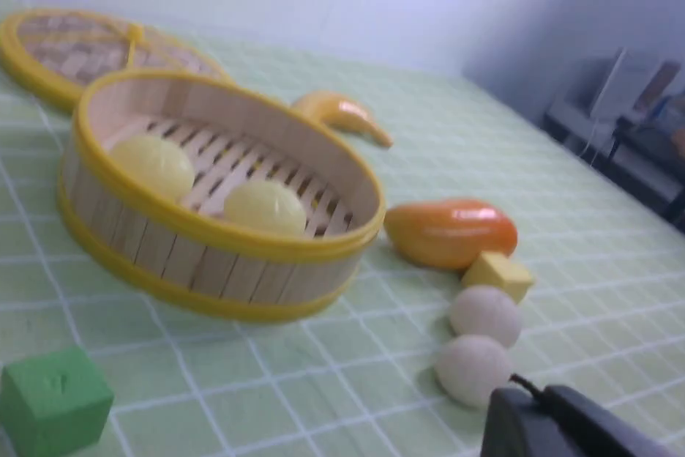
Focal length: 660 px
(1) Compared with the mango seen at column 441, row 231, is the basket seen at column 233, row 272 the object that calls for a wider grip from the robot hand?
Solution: Yes.
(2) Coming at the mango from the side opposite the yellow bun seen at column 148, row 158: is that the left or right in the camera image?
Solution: Right.
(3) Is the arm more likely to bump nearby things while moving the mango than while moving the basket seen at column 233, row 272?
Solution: No.
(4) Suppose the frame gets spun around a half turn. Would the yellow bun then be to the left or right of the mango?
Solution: Right.
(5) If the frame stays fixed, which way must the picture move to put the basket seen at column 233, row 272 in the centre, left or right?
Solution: Right.
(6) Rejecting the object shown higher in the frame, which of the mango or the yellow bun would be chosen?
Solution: The mango.
